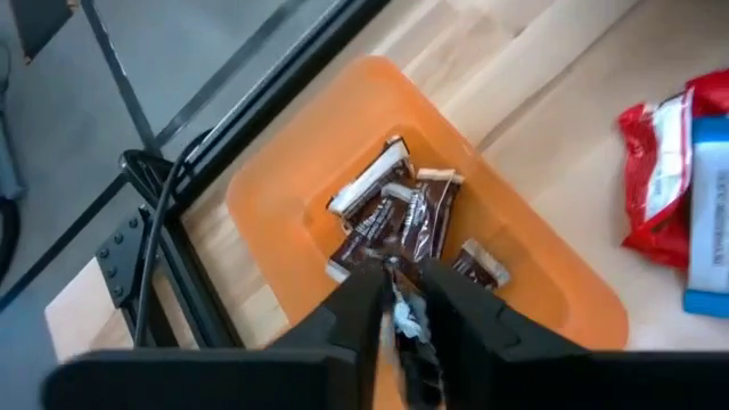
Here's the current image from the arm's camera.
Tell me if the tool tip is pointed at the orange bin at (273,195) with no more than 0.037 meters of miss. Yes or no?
No

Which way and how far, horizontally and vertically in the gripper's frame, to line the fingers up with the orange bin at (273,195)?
Left by 0.074 meters / down by 0.022 meters

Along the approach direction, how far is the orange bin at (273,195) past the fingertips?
0.141 meters

